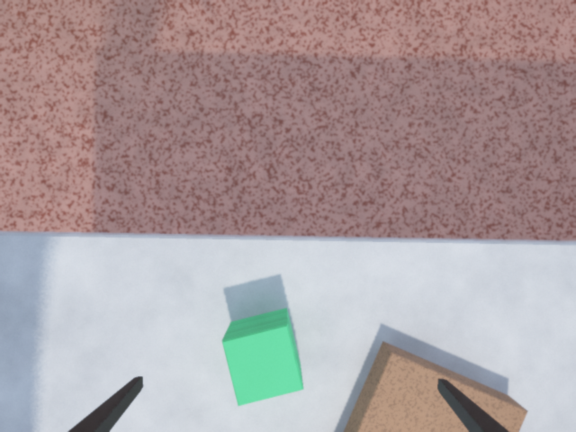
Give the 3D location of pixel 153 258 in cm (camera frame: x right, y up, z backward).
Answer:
(-10.8, -3.4, -29.8)

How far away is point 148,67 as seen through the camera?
42.20 inches

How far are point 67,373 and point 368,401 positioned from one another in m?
0.237

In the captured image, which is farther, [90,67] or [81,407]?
[90,67]

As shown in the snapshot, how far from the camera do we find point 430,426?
0.907ft

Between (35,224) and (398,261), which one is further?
(35,224)

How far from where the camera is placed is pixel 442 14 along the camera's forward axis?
1084 millimetres

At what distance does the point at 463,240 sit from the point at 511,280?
50mm

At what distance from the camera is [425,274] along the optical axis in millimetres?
301

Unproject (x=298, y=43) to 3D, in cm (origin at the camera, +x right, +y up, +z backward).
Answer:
(3.0, 49.9, -107.8)

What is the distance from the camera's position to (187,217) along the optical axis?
1.076m

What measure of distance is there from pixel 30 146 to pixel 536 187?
1.472m

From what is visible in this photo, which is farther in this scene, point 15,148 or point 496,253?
point 15,148

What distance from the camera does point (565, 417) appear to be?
0.997ft

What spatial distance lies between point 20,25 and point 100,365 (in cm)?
118.8

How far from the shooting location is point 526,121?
1.089 m

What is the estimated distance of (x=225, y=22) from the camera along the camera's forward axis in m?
1.074
